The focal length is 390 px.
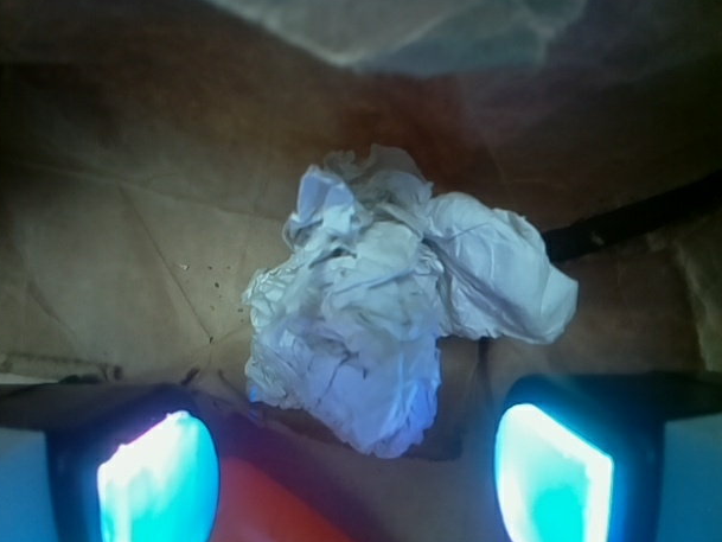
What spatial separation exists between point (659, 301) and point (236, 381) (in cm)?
9.4

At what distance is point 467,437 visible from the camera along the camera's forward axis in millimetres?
106

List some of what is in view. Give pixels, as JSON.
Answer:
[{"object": "white paper", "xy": [385, 297]}]

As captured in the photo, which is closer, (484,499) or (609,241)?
(609,241)

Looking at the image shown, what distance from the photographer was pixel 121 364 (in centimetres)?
8.8

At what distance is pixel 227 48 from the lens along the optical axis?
0.081 metres

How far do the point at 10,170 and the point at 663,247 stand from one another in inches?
5.85

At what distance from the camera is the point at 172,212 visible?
102 mm

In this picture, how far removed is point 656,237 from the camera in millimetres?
72

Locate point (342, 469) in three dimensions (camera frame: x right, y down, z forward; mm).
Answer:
(-5, 49, 96)

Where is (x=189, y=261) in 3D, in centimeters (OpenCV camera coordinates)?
(-4.5, -0.3, 10.0)

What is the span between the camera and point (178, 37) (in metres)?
0.078

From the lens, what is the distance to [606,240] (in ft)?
0.269

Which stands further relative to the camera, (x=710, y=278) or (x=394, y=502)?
(x=394, y=502)

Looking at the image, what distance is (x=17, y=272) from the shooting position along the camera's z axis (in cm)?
8.4

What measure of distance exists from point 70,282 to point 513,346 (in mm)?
117
